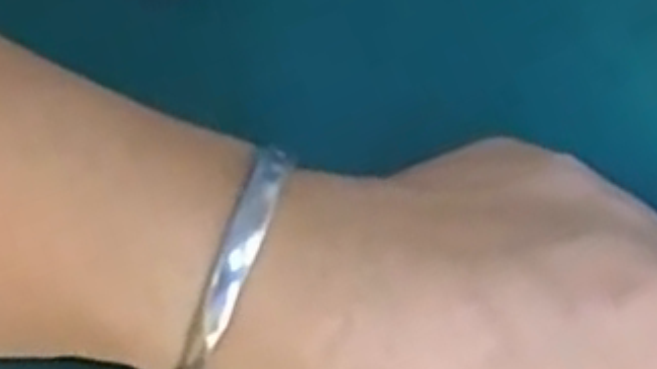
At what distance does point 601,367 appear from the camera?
220mm

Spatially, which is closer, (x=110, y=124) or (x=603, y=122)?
(x=110, y=124)

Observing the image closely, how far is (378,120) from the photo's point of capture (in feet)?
1.02

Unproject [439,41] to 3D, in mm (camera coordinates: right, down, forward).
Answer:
(28, -36, 311)

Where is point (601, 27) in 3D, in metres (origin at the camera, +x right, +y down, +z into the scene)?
(0.067, -0.039, 0.307)

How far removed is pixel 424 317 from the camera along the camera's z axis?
0.22 meters

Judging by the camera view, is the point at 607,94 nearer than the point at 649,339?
No

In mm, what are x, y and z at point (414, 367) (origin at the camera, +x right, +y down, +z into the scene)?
(15, 32, 220)

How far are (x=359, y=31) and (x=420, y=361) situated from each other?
4.50 inches

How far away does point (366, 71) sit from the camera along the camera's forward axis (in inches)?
12.22

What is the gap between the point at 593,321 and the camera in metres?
0.22

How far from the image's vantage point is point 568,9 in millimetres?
308

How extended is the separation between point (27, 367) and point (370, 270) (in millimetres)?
91

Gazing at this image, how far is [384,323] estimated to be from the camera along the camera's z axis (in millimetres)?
222

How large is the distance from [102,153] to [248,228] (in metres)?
0.03

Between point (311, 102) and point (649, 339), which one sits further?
point (311, 102)

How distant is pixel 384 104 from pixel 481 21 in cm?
3.2

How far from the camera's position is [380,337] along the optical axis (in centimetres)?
22.2

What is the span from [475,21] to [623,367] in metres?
0.12

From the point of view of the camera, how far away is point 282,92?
30.8 centimetres
